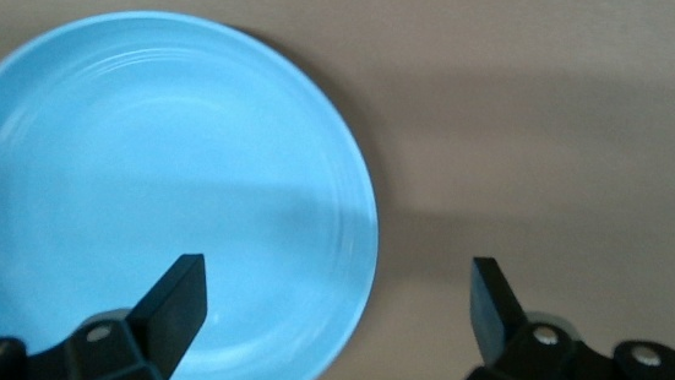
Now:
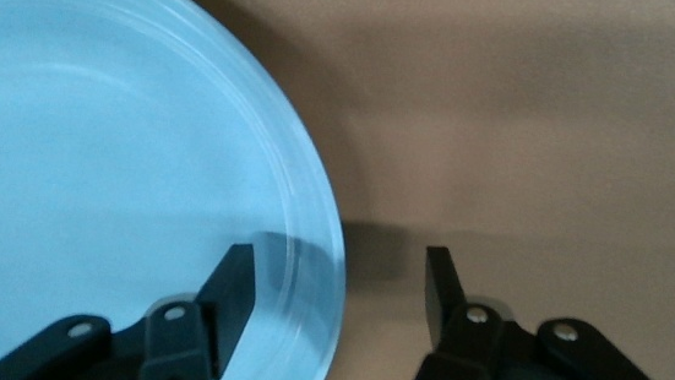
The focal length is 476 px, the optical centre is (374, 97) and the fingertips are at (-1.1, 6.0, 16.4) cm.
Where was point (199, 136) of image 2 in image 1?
[273, 140]
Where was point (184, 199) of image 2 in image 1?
[260, 180]
